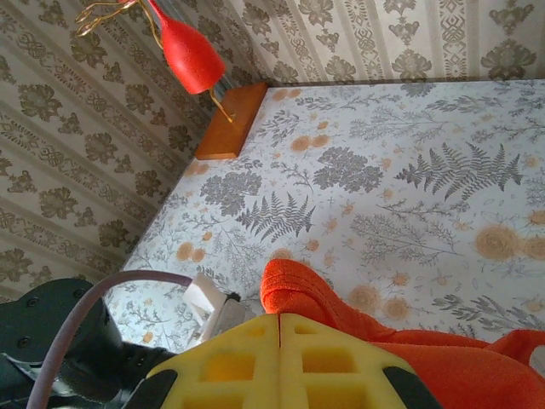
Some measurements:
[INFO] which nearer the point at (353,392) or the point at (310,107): point at (353,392)
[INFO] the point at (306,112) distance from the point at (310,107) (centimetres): 1.3
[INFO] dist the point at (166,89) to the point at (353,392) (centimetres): 84.0
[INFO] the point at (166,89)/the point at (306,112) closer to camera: point at (306,112)
